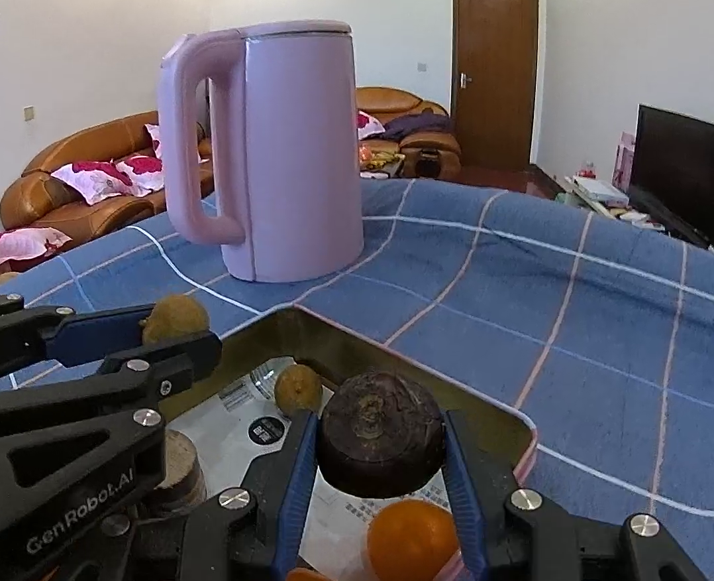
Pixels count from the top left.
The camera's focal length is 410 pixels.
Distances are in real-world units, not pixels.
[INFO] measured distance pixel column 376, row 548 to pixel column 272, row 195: 0.259 m
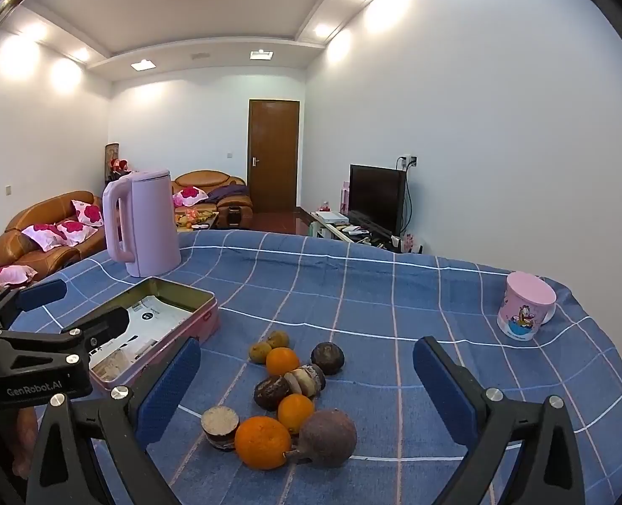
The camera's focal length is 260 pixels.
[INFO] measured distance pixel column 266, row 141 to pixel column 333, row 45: 2.025 m
